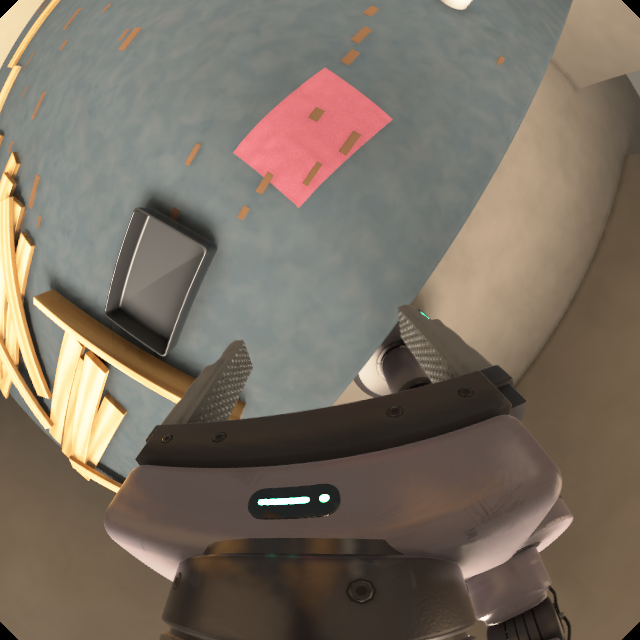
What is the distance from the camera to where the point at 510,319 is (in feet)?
4.178

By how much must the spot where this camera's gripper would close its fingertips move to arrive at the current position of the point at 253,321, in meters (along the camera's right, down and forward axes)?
(-0.116, -0.011, 0.264)

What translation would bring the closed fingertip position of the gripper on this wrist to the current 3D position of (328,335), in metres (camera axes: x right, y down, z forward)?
(0.013, 0.013, 0.272)

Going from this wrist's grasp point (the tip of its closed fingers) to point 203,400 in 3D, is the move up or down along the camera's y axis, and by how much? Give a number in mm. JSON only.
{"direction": "down", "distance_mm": 25}

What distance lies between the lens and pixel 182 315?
0.407m

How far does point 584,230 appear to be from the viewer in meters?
1.060

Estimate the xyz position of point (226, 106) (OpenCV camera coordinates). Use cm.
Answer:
(-15.5, -35.5, 32.1)

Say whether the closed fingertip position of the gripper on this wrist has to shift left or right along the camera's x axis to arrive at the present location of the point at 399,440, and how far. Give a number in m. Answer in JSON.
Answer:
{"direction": "right", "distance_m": 0.017}

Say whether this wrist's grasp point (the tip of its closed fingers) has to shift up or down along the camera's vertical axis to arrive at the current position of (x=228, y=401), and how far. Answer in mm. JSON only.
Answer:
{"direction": "down", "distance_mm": 33}

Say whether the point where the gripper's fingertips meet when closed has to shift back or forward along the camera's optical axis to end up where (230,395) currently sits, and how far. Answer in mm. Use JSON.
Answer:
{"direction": "back", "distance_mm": 41}

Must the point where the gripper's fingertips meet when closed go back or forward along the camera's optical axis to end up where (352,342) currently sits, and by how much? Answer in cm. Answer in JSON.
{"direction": "forward", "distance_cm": 27.6}

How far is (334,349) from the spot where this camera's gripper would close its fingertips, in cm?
28.5

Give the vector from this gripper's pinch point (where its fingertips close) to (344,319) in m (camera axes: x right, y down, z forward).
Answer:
(0.040, -0.014, 0.262)

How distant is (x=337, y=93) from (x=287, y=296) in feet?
1.166

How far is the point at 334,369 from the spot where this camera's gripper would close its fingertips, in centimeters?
30.6

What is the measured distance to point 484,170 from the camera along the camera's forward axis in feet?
1.157

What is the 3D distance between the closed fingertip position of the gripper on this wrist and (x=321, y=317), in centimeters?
26.2

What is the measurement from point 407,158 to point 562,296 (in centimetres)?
169.0

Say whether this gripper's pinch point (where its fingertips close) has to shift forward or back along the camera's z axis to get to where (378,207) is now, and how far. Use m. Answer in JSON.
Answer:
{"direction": "forward", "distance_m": 0.199}

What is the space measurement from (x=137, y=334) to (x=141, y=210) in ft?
0.739
